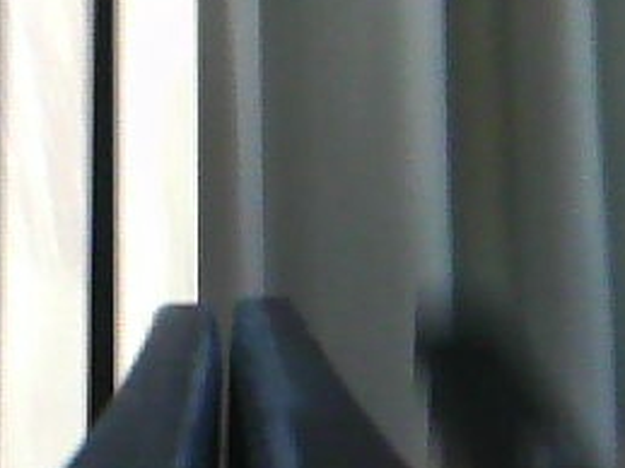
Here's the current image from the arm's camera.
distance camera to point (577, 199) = 62.7 centimeters
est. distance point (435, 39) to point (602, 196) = 12.5 centimeters
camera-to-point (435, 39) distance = 59.7 centimeters
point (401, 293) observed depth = 61.7 centimeters
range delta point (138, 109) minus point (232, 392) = 12.3 centimeters
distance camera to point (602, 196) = 63.9 centimeters
